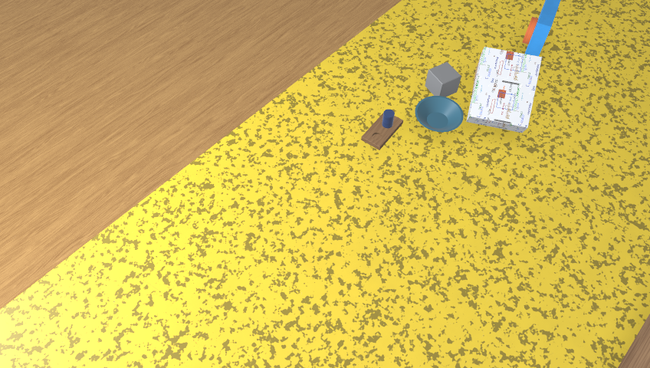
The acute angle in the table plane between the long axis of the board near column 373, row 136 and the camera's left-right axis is 53°.
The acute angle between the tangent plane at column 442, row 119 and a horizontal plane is 1°.
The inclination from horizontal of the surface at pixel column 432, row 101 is 41°.
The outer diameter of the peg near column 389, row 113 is 2 cm.
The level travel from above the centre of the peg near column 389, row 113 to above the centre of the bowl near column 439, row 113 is 10 cm.
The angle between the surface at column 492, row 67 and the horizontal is 28°.
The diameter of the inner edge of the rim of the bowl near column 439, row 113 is 8 cm.
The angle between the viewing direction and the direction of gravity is 34°.
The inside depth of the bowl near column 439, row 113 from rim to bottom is 2 cm.
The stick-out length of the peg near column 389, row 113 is 3 cm.
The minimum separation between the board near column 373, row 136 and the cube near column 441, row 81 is 10 cm.
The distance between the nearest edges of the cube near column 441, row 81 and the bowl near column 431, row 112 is 1 cm.
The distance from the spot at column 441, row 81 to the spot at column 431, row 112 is 6 cm.
